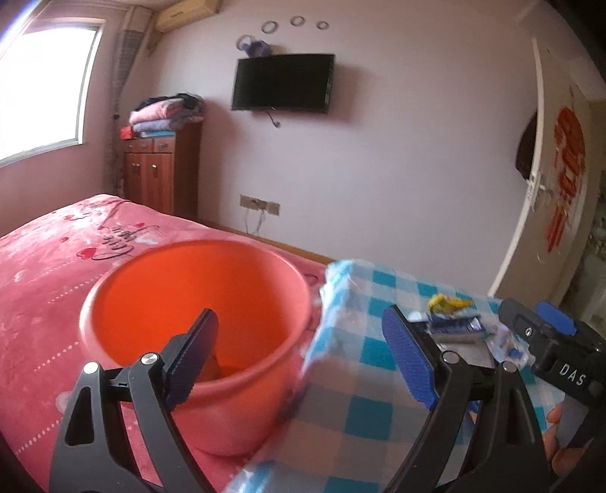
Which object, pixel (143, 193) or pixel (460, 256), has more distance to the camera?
Pixel (143, 193)
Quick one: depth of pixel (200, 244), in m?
~0.28 m
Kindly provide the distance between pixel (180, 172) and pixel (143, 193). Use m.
~0.51 m
